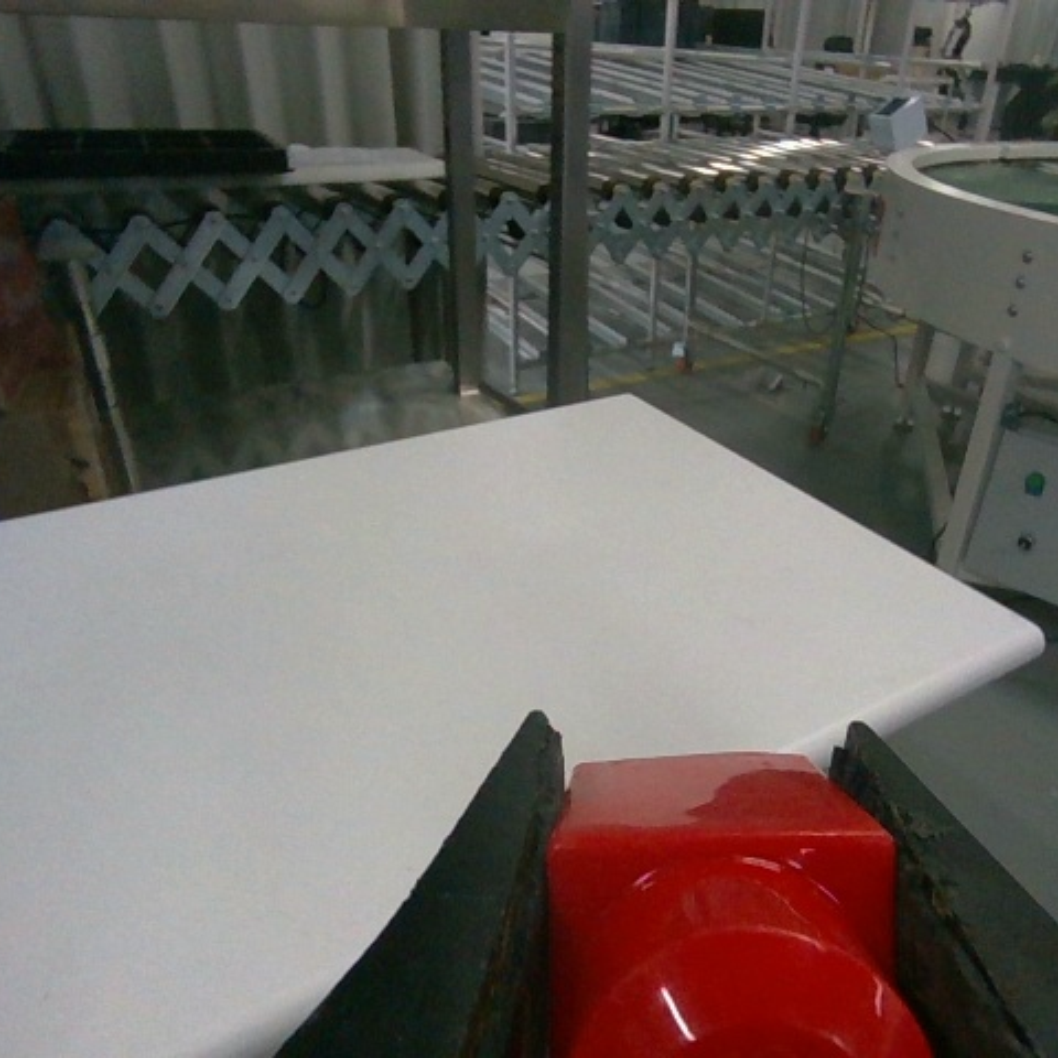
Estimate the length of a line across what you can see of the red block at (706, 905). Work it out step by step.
True size ≈ 2.9 cm
Opposite edges: (549, 905), (893, 905)
Size in pixels = 893 - 549 = 344 px
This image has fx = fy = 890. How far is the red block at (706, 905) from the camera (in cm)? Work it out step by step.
Distance from the camera = focal length × true size / size in pixels = 890 × 2.9 / 344 = 7.5 cm
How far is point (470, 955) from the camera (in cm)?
6.6
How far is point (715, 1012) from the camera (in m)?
0.063
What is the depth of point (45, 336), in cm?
121.1
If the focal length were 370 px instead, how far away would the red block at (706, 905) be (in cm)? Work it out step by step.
Distance from the camera = focal length × true size / size in pixels = 370 × 2.9 / 344 = 3.1 cm
